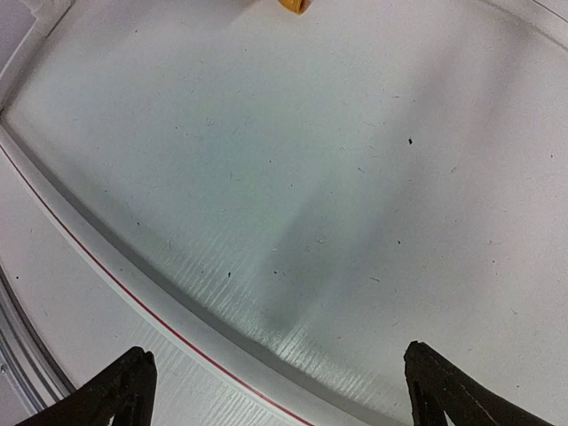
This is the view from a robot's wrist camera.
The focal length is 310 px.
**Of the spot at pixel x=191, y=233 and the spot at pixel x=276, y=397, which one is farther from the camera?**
the spot at pixel x=191, y=233

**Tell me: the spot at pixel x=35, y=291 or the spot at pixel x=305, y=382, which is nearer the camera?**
the spot at pixel x=305, y=382

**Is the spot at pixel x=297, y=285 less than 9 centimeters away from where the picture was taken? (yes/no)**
no

